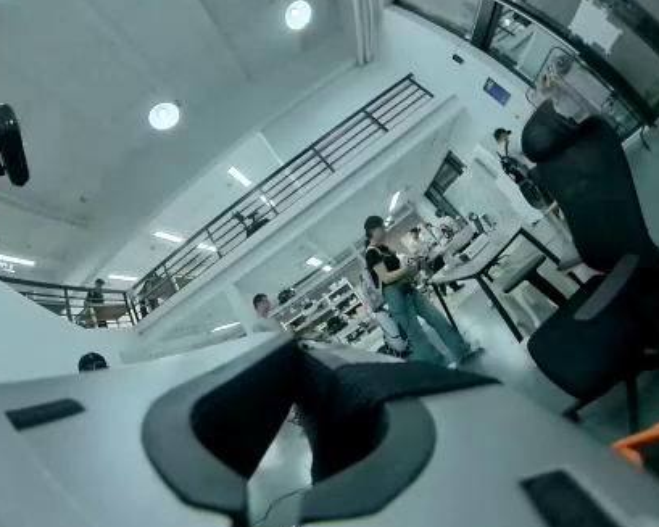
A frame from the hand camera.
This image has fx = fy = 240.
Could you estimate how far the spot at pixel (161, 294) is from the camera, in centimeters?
471.1 cm
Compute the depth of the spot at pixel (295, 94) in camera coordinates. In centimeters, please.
439.1 cm
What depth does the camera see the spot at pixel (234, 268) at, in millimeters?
4012 mm
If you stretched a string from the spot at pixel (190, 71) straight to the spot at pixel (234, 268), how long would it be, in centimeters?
395.8 cm
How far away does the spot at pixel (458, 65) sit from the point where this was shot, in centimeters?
301.3 cm
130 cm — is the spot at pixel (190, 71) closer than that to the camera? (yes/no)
no
